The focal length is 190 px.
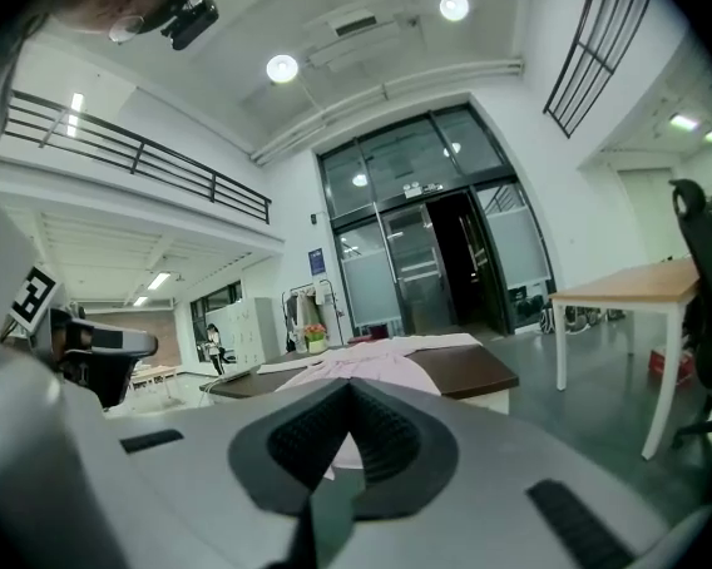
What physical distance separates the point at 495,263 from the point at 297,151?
4499mm

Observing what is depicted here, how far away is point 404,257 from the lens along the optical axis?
3106 mm

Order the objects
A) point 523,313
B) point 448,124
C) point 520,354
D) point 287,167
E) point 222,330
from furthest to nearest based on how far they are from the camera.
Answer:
point 222,330 > point 287,167 > point 448,124 > point 523,313 > point 520,354

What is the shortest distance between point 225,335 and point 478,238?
654.8 centimetres

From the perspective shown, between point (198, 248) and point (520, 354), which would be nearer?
point (520, 354)

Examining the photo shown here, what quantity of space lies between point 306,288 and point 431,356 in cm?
265.7

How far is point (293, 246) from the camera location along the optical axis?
3509 mm

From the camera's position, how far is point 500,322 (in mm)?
2570

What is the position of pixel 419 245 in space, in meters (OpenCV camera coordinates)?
(1.045, -0.653, 3.021)

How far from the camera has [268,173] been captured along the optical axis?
388.6 centimetres

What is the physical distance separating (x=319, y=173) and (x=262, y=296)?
286.9cm

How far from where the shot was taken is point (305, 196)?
348.4 centimetres

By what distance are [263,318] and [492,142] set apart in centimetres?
551.3

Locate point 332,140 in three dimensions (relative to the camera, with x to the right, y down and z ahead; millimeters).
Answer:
(-472, -3079, 3484)

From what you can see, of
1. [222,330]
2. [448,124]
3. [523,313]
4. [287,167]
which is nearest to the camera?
[523,313]

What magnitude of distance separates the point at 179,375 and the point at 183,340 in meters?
1.28

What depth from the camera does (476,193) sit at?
273.2 centimetres

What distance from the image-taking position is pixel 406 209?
121.86 inches

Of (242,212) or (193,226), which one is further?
(242,212)

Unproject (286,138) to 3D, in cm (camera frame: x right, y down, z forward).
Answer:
(-144.9, -312.2, 330.8)

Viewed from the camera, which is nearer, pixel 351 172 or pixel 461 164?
pixel 461 164

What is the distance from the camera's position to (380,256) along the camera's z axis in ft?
10.77

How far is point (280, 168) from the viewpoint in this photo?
3.78m
